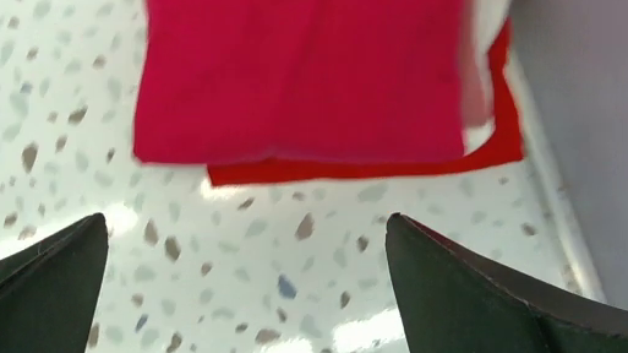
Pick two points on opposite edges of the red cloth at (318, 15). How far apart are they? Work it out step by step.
Physical span ≈ 21.4 cm
Opposite edges: (148, 15), (459, 15)
Span in pixels = 459 - 148 = 311 px
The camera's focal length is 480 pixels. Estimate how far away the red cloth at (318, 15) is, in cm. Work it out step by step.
Distance = focal length × physical span / span in pixels = 480 × 21.4 / 311 = 33.0 cm
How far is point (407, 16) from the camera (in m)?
0.313
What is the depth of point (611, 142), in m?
0.325
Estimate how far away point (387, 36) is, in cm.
31.4
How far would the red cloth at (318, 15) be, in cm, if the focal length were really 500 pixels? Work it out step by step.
Distance = focal length × physical span / span in pixels = 500 × 21.4 / 311 = 34.4 cm
